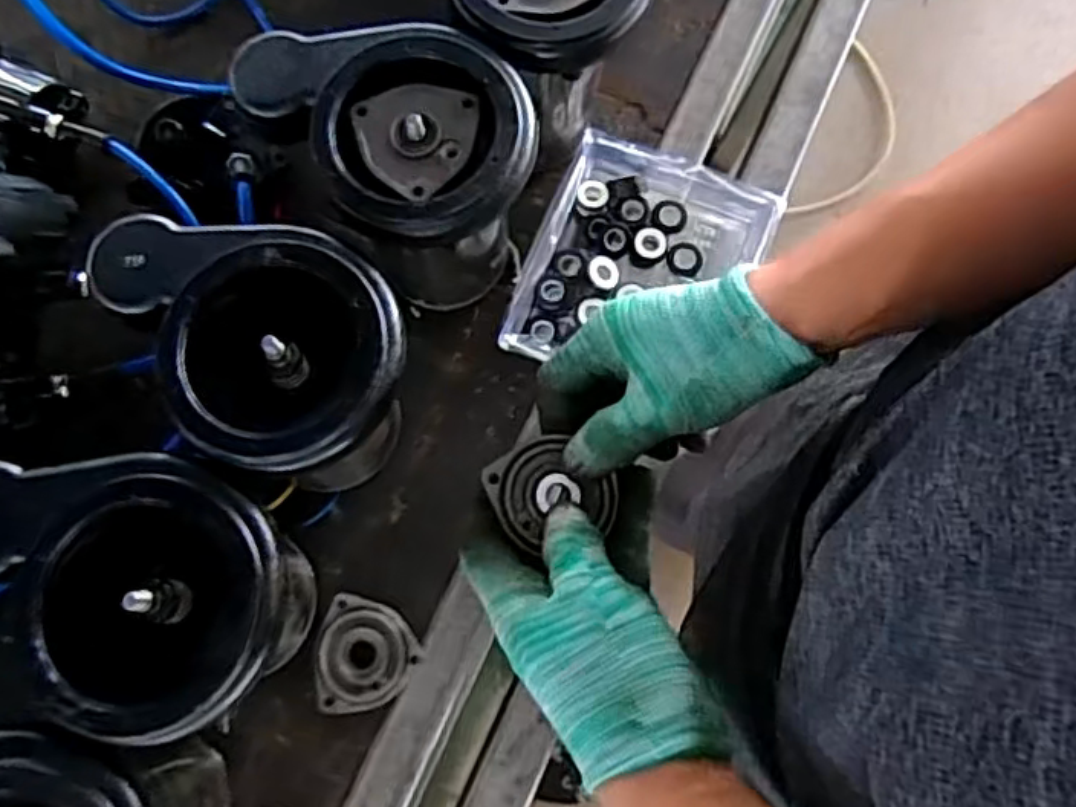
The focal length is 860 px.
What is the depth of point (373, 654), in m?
0.53
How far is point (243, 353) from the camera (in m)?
0.41
